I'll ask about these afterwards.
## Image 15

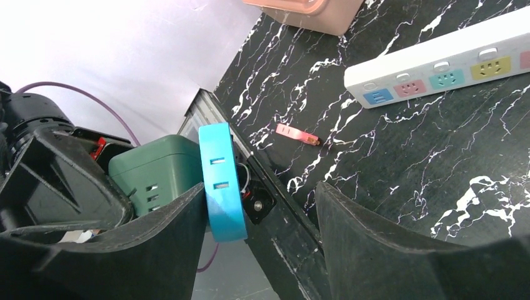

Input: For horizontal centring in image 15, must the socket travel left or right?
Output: left
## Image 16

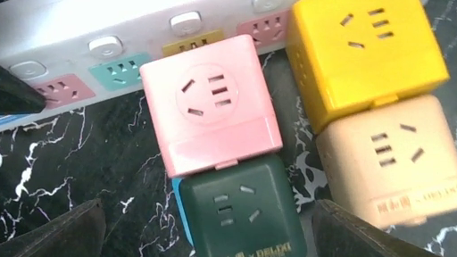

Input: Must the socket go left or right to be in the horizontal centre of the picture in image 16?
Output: left
